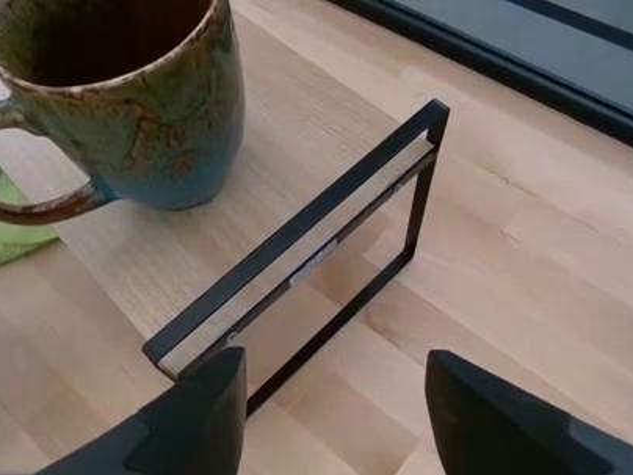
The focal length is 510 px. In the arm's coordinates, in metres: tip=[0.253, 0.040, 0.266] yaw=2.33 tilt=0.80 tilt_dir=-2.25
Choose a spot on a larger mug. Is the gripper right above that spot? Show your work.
Larger mug: at (115, 46)
Where the gripper would land: (366, 472)
Gap right in the image ≈ -0.111 m
Gap up in the image ≈ 0.184 m
Image right, in the arm's axes = (cos(yaw), sin(yaw)) = (cos(2.33), sin(2.33)) = (-0.688, 0.725)
Image up, in the arm's axes = (-sin(yaw), cos(yaw)) = (-0.725, -0.688)
Move = gap right × image right + gap up × image up = -0.111 × (-0.688, 0.725) + 0.184 × (-0.725, -0.688) = (-0.057, -0.207) m
New position = tip + move = (0.253, 0.040) + (-0.057, -0.207) = (0.196, -0.167) m
Distance to move = √((-0.057)² + (-0.207)²) = 0.215 m
Lined up (within 0.02 m)? 0.215 ≥ 0.02, so no
